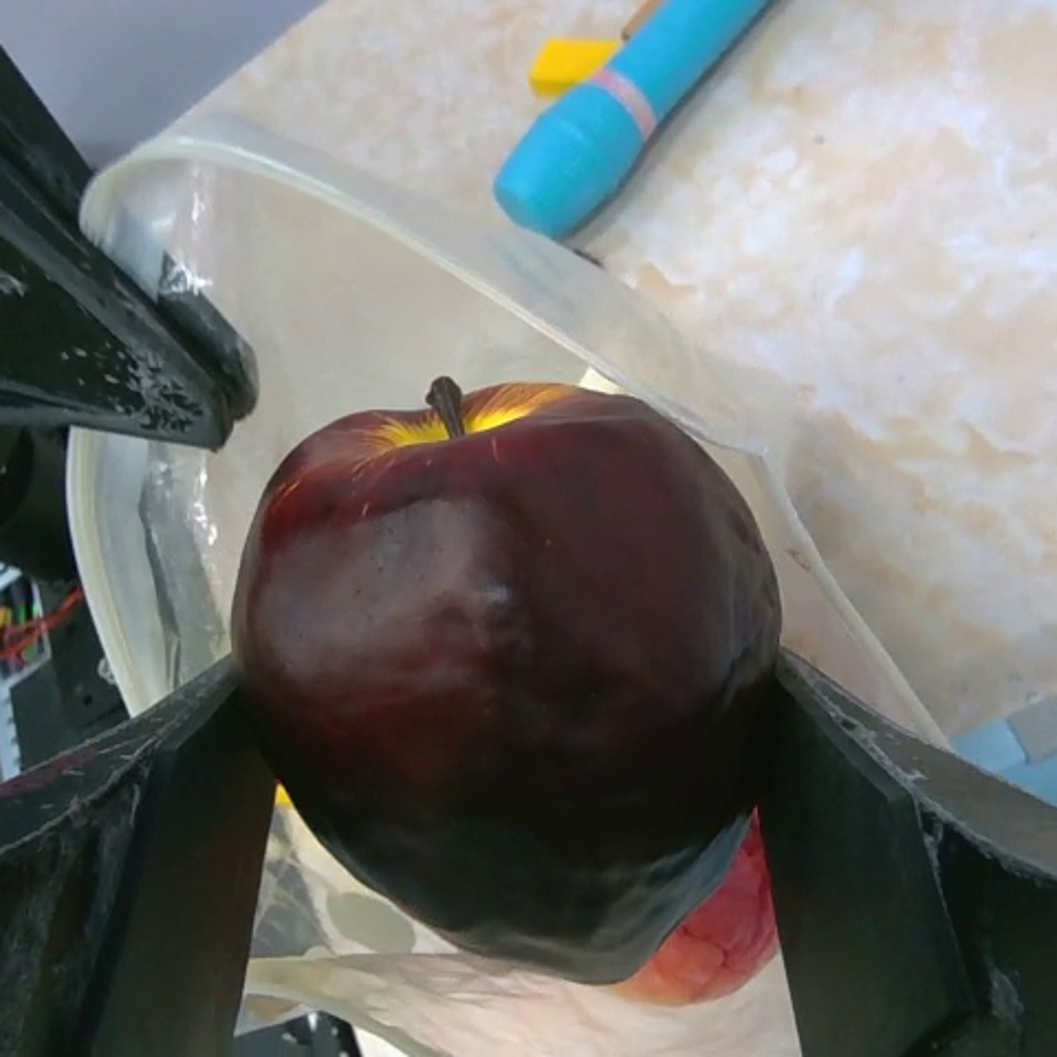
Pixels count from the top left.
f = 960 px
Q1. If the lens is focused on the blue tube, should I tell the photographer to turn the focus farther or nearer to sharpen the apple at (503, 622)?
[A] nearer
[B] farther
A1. A

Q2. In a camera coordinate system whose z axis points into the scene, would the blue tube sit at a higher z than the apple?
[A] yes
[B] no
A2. A

